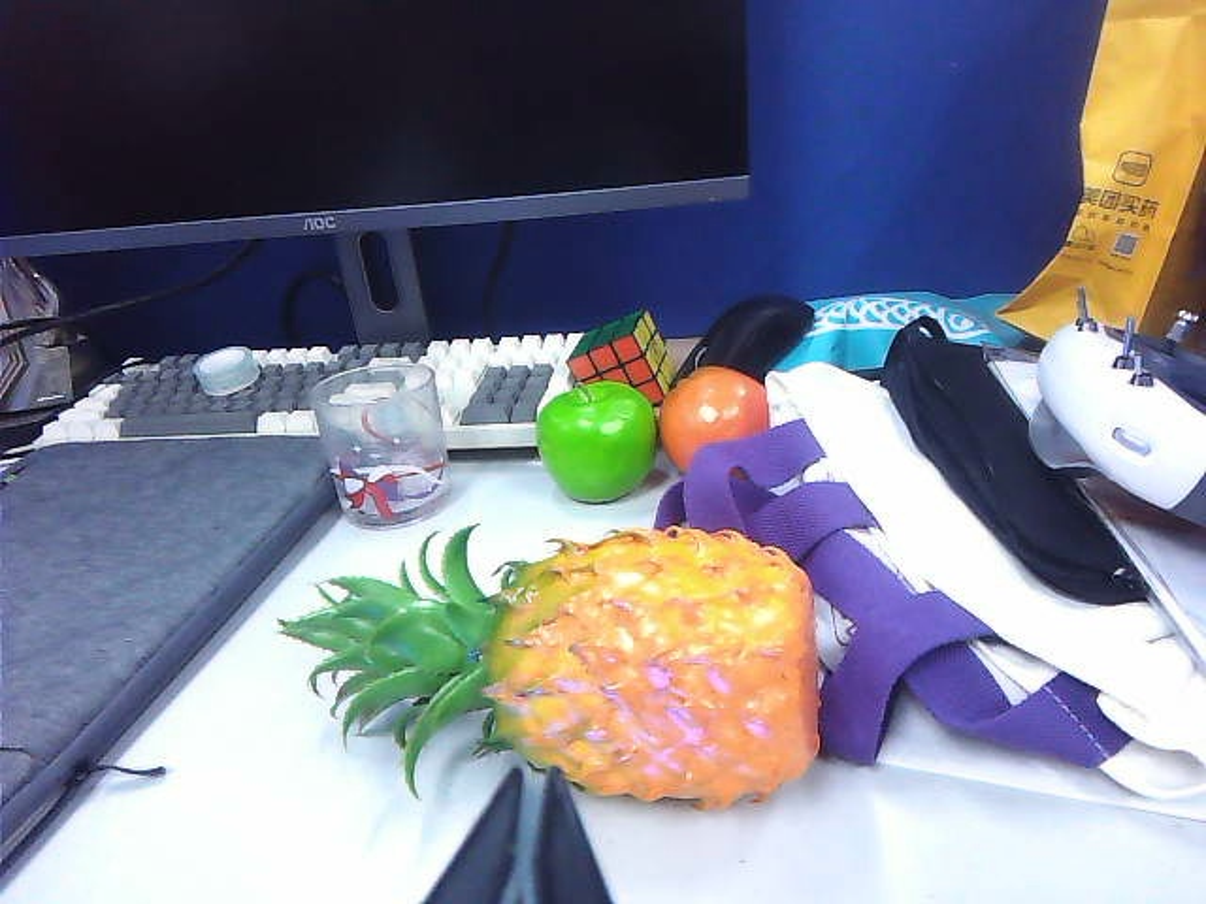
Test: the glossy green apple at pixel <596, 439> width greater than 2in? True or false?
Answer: true
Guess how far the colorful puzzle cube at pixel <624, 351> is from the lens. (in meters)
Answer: roughly 0.625m
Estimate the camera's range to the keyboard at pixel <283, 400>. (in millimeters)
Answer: roughly 685mm
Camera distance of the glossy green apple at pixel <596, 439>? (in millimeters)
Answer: roughly 538mm
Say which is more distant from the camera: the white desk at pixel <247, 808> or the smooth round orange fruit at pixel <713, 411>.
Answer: the smooth round orange fruit
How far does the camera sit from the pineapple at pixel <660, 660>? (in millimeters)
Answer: roughly 295mm
